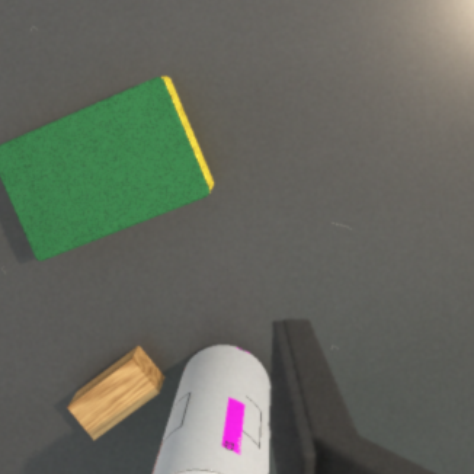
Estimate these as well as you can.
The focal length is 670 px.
the can left/right of gripper: Right
pre-approach fingertip alignment for the surface at (279, 50): 7.4 centimetres right / 0.1 centimetres up
the sponge at (103, 169) ahead of fingertips along the tool axis: 24.3 centimetres
forward fingertip travel left to the block at (117, 393): 22.0 centimetres
end effector to the can axial: 11.8 centimetres
